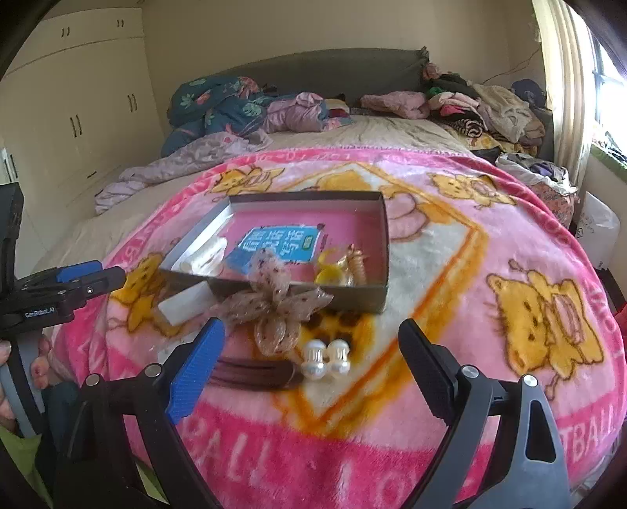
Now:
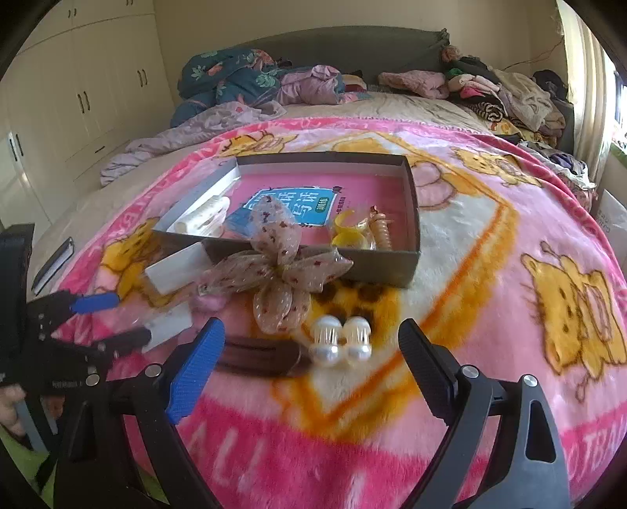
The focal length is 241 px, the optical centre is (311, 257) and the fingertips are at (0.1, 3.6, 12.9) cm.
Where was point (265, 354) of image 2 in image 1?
[266, 372]
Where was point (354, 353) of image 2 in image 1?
[336, 368]
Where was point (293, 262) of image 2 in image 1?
[285, 298]
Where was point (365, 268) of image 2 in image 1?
[344, 299]
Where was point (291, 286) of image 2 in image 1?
[285, 317]
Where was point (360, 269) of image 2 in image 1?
[340, 300]
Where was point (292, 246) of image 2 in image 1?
[284, 285]
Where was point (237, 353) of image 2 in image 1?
[243, 372]
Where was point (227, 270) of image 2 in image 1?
[231, 306]
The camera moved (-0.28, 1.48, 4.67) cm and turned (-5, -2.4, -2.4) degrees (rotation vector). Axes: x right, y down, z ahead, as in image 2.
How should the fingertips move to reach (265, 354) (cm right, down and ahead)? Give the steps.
In image 1: (266, 372)
Lens distortion: small
Without the rotation = (266, 372) rotated by (5, 2.4, 2.4) degrees = (274, 345)
Shift in x = 274 - 265 = 9 px, too small to triangulate
Depth by eye ≈ 16.8 cm
Right of the camera ≈ -3.4 cm
Down from the camera ≈ 7.3 cm
From the fingertips = (right, down, depth) - fingertips = (-3.4, 7.3, 16.8) - (0.1, 3.6, 12.9) = (-3.5, 3.7, 3.9) cm
Between the fingers? no
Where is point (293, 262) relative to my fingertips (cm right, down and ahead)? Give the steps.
In image 1: (285, 298)
Lens distortion: small
Without the rotation = (285, 298) rotated by (5, 2.4, 2.4) degrees = (294, 276)
Shift in y = 276 - 262 = 14 px
Pixels from centre = 276 - 257 = 19 px
Depth = (focal length * move down - pixels from centre * move ahead) / shift = (241 * 1.48 - 19 * 4.67) / 14 = (356.68 - 88.73) / 14 = 267.95 / 14 = 19.1 cm
Right of the camera = (x - centre x) * depth / focal length = (293 - 311) * 19.1 / 241 = -1.4 cm
Down from the camera = (y - centre y) * depth / focal length = (262 - 257) * 19.1 / 241 = 0.4 cm
From the fingertips = (right, down, depth) - fingertips = (-1.4, 0.4, 19.1) - (0.1, 3.6, 12.9) = (-1.5, -3.2, 6.2) cm
Between the fingers? no
